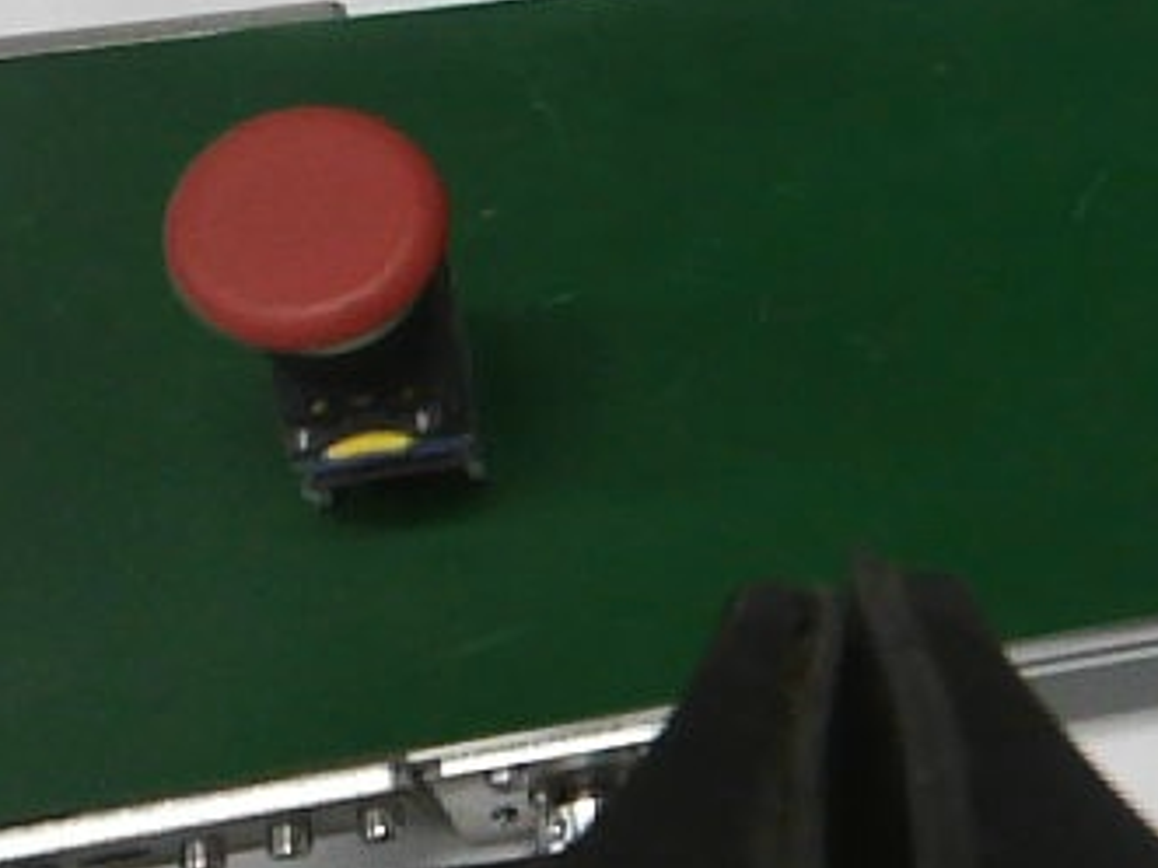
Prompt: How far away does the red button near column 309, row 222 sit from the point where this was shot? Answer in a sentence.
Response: From the lens, the red button near column 309, row 222 is about 0.25 meters away.

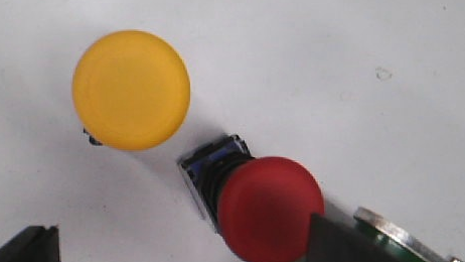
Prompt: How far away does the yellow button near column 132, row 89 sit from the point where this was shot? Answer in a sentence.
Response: From the lens, the yellow button near column 132, row 89 is about 0.16 meters away.

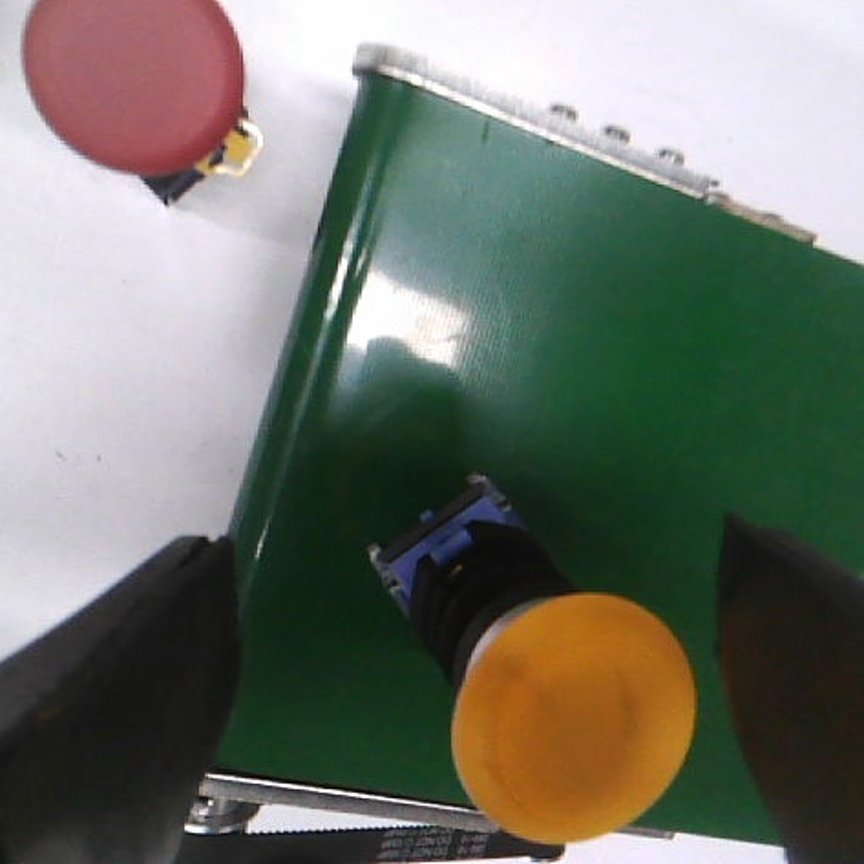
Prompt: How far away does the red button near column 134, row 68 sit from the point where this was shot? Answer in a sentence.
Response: From the lens, the red button near column 134, row 68 is about 0.17 meters away.

